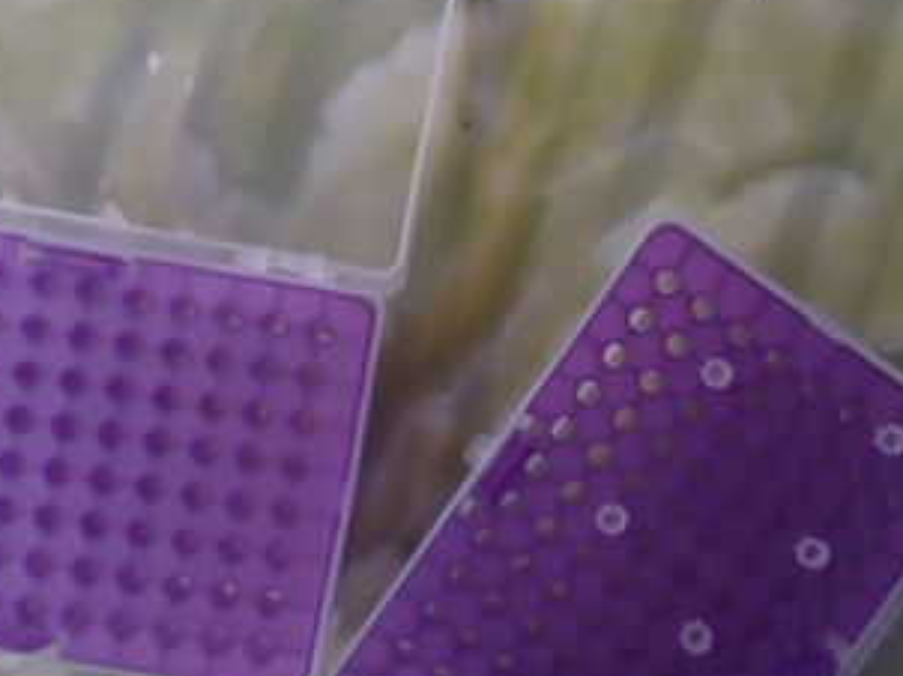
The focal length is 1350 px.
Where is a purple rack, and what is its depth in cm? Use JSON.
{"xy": [46, 426], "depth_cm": 26.2}
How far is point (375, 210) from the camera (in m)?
0.308
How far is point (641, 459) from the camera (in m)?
0.265
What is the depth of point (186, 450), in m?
0.262
